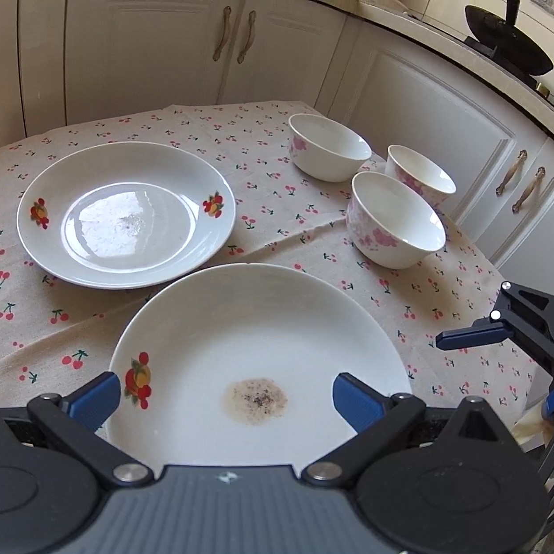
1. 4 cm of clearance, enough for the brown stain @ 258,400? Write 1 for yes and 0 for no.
1
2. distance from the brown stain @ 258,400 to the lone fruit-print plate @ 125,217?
19.0 cm or so.
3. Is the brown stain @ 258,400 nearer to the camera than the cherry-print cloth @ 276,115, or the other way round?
The brown stain is the nearer one.
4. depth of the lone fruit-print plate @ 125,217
Roughly 27.5 cm.
